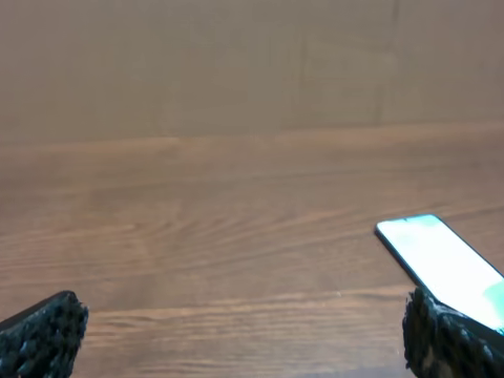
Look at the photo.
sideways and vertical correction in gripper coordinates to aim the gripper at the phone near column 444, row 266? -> right 18.2 cm, down 13.0 cm
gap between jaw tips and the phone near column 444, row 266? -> 28.8 cm
